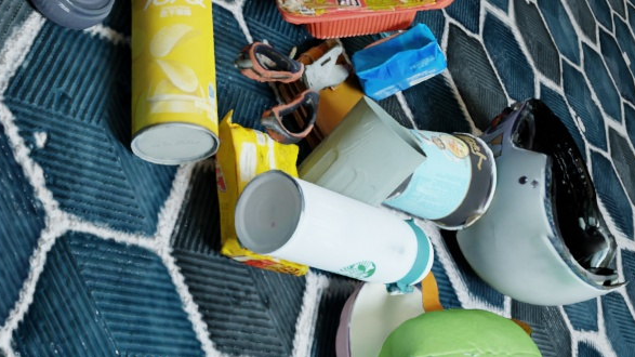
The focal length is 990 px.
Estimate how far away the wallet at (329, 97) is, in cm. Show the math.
Edge pixels: (294, 48), (327, 135)
Physical size parallel to the image plane ≈ 9.7 cm
Size in pixels = sqrt((327 - 294)^2 + (135 - 48)^2) = 93 px
Distance from the camera = focal length * physical size / size in pixels = 990 * 9.7 / 93 = 103.3 cm
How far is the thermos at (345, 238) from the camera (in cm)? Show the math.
Edge pixels: (237, 203), (433, 260)
Physical size parallel to the image plane ≈ 17.5 cm
Size in pixels = sqrt((433 - 237)^2 + (260 - 203)^2) = 204 px
Distance from the camera = focal length * physical size / size in pixels = 990 * 17.5 / 204 = 84.9 cm
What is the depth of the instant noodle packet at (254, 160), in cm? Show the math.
Edge pixels: (230, 111), (303, 275)
Physical size parallel to the image plane ≈ 15.5 cm
Size in pixels = sqrt((303 - 230)^2 + (275 - 111)^2) = 180 px
Distance from the camera = focal length * physical size / size in pixels = 990 * 15.5 / 180 = 85.2 cm
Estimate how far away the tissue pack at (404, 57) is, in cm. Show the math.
Edge pixels: (358, 78), (438, 43)
Physical size parallel to the image plane ≈ 9.5 cm
Size in pixels = sqrt((438 - 358)^2 + (78 - 43)^2) = 87 px
Distance from the camera = focal length * physical size / size in pixels = 990 * 9.5 / 87 = 108.1 cm
